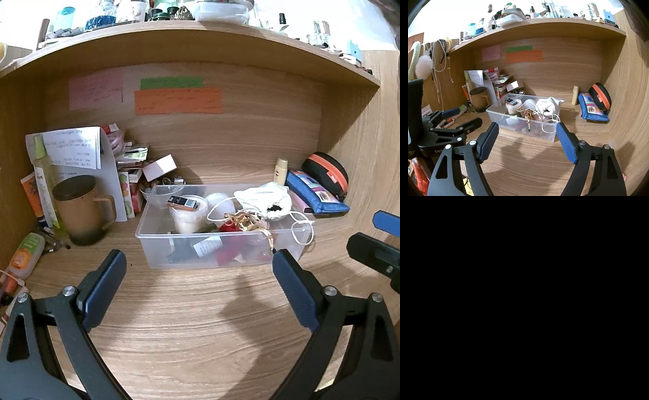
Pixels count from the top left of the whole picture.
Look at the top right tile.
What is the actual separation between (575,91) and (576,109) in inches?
3.35

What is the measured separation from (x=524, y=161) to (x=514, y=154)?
1.49 inches

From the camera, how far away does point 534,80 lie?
0.489 metres

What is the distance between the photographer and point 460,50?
35.1 centimetres

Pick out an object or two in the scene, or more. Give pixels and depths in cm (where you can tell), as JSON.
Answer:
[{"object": "clear plastic bin", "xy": [501, 119]}, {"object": "white pouch", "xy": [548, 104], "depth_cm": 27.8}]

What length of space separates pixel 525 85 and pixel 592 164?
0.480 meters

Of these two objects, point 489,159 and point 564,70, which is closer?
point 489,159

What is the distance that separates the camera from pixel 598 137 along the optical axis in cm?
23.5

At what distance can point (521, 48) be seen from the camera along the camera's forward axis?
1.402 feet

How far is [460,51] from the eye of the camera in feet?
1.210

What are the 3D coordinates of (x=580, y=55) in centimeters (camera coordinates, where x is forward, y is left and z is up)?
(35.5, -25.8, 21.4)

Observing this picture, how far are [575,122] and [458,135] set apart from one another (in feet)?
1.216

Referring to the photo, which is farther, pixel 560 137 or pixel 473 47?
pixel 473 47

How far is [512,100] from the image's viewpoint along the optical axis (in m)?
0.374

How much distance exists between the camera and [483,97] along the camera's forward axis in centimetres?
41.8

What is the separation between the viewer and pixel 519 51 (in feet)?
1.446

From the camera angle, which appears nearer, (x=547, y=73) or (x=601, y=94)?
(x=601, y=94)

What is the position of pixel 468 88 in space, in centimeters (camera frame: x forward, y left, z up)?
(43.9, 32.8, 6.4)
